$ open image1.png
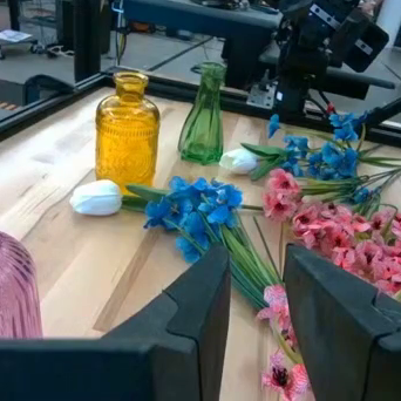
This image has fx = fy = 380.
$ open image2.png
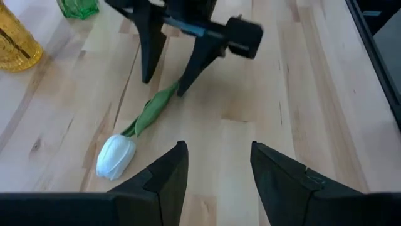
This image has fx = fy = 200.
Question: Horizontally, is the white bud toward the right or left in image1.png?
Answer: left

